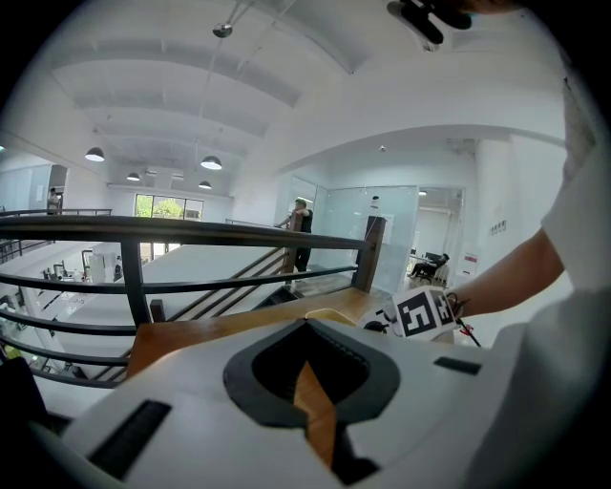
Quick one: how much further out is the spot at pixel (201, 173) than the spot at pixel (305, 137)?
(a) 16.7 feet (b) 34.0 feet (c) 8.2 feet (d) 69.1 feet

(c) 8.2 feet

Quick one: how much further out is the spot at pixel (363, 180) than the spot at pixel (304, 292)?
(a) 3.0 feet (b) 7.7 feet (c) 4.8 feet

(a) 3.0 feet

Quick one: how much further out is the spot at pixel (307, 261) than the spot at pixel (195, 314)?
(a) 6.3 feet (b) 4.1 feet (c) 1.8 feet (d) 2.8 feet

(b) 4.1 feet

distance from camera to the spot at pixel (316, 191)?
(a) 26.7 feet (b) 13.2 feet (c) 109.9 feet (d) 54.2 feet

(b) 13.2 feet

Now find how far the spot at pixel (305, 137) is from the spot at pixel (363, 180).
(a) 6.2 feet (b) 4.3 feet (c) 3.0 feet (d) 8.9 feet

(a) 6.2 feet

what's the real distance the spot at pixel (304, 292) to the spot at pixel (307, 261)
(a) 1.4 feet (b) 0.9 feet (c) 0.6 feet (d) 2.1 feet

(d) 2.1 feet

